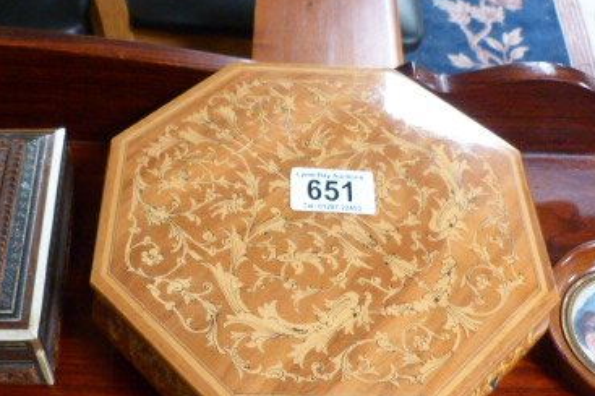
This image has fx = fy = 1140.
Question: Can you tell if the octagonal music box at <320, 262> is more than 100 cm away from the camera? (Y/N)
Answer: N

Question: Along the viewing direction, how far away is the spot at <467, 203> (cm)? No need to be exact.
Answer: It's roughly 55 cm from the lens.

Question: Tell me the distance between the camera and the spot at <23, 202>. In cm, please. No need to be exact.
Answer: Somewhere near 55 cm.

